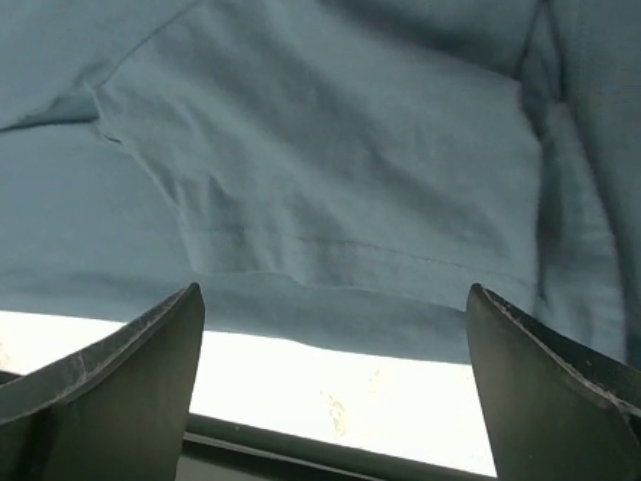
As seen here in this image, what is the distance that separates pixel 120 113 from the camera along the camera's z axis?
310mm

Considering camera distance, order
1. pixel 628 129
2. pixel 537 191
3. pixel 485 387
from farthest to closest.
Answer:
pixel 537 191, pixel 628 129, pixel 485 387

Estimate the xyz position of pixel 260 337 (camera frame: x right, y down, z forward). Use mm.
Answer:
(-33, 54, 319)

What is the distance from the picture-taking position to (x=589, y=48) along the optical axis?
0.188 m

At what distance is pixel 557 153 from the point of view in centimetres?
20.5

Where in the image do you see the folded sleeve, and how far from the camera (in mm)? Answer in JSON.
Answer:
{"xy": [344, 150], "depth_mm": 250}

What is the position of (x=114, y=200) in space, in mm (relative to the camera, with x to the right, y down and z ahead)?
(-122, -24, 339)

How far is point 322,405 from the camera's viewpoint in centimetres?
31.4

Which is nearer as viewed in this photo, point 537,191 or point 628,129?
point 628,129

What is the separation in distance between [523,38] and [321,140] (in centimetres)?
9.6

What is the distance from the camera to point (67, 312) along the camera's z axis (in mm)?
406

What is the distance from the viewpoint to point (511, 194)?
0.220 meters

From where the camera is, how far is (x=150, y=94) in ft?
0.967

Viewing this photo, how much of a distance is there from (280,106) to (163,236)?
11.7 cm

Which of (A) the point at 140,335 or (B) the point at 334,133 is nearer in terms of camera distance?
(A) the point at 140,335

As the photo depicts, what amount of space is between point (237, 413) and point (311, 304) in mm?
107

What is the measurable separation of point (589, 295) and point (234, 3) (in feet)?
0.642

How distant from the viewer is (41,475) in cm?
7.1
